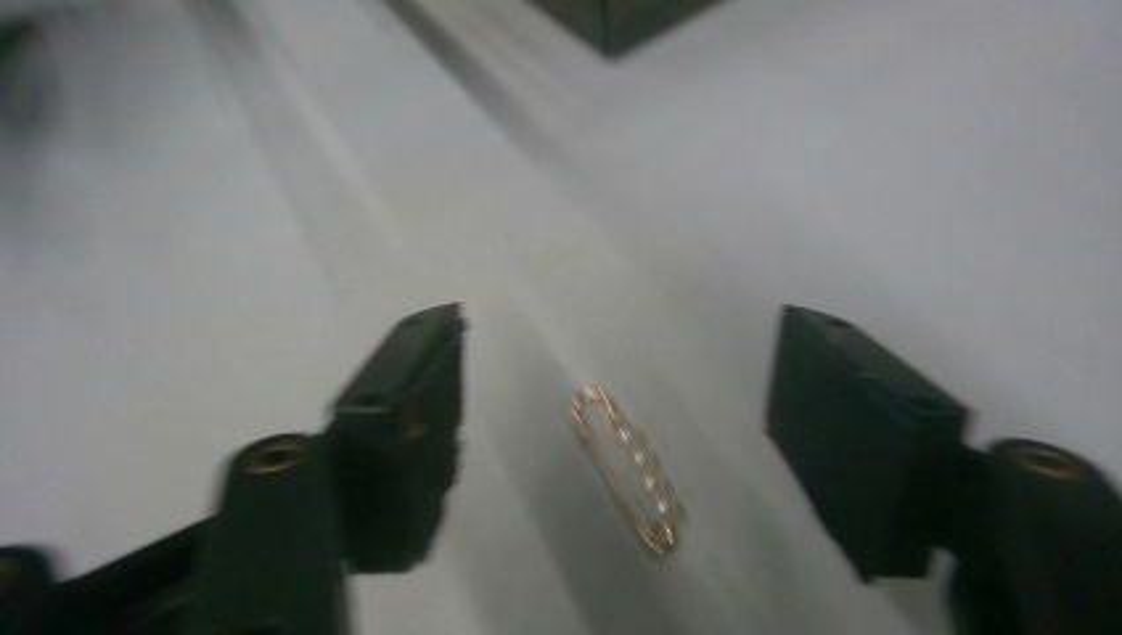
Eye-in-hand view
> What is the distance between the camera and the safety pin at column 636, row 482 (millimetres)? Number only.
126
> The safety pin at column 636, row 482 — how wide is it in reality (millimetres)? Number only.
12
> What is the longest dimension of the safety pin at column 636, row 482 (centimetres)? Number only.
3.9
